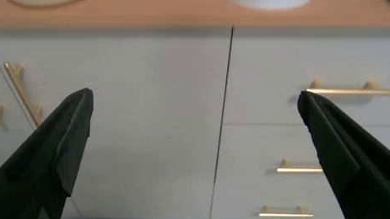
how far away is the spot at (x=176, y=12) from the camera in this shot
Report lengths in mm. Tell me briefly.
From the viewpoint of this photo, the spot at (x=176, y=12) is 359 millimetres away.
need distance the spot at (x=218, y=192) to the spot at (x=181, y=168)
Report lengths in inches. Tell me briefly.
The distance separating the spot at (x=218, y=192) and the spot at (x=181, y=168) is roughly 5.6 inches.
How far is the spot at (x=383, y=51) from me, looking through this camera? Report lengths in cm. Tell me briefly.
Relative to the camera, the spot at (x=383, y=51) sits at a depth of 42.3 centimetres.
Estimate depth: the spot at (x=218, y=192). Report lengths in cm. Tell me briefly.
Looking through the camera, the spot at (x=218, y=192) is about 71.7 centimetres away.
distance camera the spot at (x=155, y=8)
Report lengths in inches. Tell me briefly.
In camera coordinates, the spot at (x=155, y=8) has a depth of 14.4 inches.
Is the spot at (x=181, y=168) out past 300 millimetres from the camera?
Yep.
